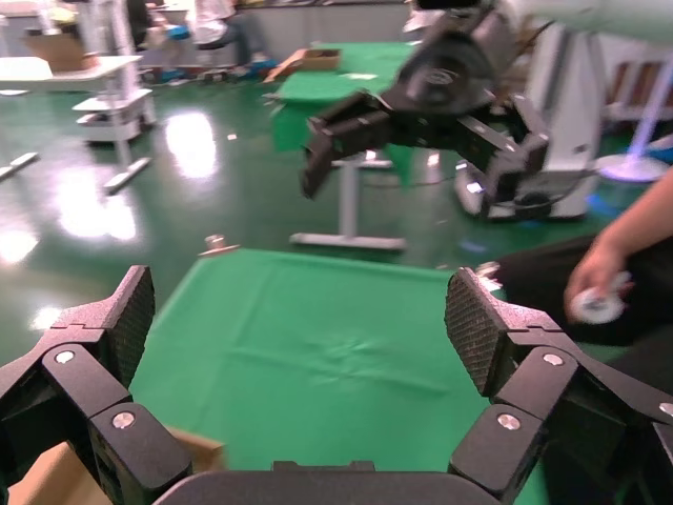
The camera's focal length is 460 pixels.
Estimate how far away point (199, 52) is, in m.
5.30
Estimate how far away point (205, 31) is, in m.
5.16
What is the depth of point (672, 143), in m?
2.72
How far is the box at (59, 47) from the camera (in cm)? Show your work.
Actual span ≈ 22.2 cm
Edges: (59, 34), (61, 71)
Apparent span = sqrt((61 - 59)^2 + (71 - 34)^2) = 37 px
Distance from the camera = focal length * actual span / apparent span = 460 * 22.2 / 37 = 276.0 cm
